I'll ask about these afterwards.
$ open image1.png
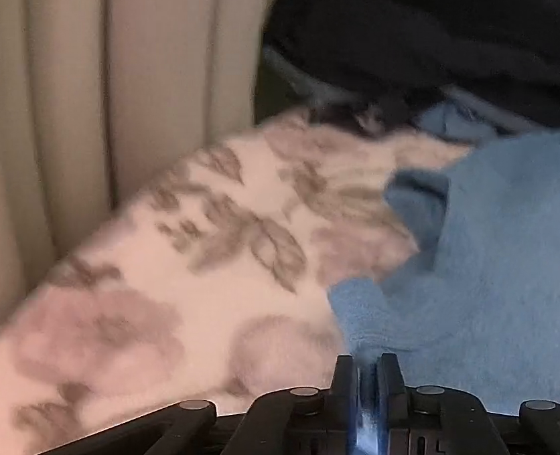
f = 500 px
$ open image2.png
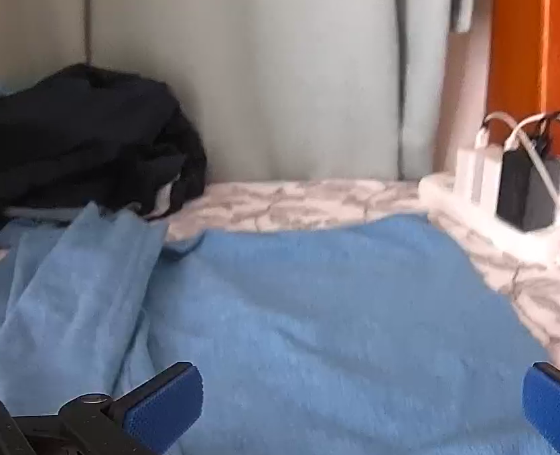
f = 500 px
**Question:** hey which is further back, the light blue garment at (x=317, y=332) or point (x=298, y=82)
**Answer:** point (x=298, y=82)

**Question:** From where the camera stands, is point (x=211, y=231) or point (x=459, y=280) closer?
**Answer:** point (x=459, y=280)

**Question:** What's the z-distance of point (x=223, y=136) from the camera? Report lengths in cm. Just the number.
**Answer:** 59.7

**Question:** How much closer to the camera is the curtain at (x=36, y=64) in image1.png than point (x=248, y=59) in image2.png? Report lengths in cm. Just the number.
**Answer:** 33.6

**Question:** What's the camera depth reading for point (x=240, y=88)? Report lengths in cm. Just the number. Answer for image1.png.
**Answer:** 31.9

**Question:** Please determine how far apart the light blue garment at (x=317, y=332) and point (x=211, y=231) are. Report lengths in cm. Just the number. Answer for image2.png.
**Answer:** 16.7

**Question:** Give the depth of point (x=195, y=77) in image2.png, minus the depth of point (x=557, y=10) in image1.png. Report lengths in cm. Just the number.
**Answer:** 26.1

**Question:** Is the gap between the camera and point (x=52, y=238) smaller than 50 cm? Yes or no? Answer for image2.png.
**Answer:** yes

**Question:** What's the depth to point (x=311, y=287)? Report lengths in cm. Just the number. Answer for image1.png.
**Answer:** 22.2

